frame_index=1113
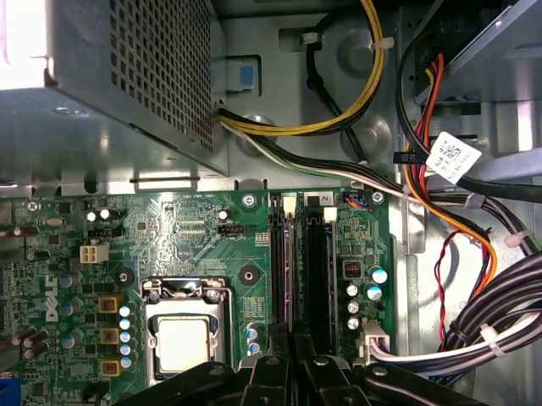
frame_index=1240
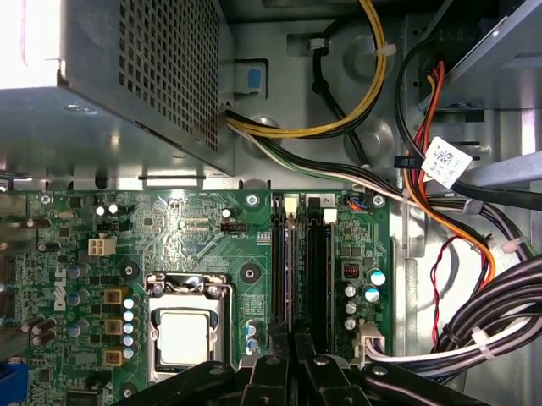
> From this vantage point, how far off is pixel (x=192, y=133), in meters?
0.135 metres
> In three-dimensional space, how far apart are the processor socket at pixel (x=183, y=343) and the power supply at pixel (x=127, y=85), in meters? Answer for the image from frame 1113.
0.153 metres
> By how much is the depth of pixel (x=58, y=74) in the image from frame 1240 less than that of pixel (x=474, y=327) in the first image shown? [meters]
0.068 metres
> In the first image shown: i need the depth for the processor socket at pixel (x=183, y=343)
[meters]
0.189 metres
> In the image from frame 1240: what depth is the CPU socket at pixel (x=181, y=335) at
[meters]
0.195 metres
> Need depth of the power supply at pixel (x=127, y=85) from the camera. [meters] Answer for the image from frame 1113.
0.081 metres
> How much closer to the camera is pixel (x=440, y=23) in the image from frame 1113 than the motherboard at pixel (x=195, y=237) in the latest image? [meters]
0.072 metres
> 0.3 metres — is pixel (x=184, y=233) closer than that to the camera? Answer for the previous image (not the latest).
yes
